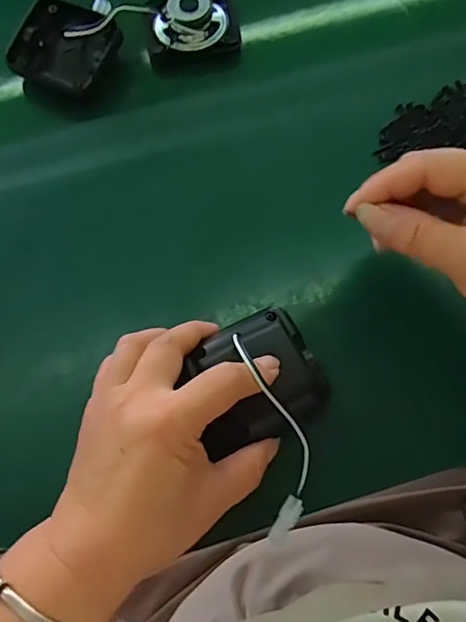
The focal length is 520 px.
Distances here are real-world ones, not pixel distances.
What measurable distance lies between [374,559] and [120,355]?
0.853ft

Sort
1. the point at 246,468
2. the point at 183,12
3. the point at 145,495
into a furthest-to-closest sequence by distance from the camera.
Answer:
1. the point at 183,12
2. the point at 246,468
3. the point at 145,495

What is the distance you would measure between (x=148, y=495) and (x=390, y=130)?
288 mm

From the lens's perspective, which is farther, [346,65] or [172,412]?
[346,65]

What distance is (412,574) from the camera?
0.375m

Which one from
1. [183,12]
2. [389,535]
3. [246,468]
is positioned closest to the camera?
[246,468]

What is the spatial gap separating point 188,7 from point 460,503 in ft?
1.526

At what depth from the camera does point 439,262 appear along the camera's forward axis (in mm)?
234

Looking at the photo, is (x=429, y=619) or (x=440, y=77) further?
(x=440, y=77)

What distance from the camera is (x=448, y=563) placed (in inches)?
15.84

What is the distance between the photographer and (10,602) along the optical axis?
21.2cm

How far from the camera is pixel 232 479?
0.823 feet

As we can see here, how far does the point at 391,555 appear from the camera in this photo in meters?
0.401

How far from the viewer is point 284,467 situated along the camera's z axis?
0.286 m

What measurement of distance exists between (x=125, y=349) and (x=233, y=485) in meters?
0.091

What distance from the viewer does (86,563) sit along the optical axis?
22.2cm

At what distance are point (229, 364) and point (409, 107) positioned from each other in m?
0.245

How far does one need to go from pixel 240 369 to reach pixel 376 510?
0.287 m

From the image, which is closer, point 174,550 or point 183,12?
point 174,550

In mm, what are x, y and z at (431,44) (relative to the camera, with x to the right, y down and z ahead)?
(151, -202, 387)

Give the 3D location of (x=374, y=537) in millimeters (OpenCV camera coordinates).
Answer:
(116, 186, 427)

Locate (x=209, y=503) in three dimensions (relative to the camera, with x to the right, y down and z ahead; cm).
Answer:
(-1.1, 9.0, 24.4)

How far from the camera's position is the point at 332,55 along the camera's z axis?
405 mm
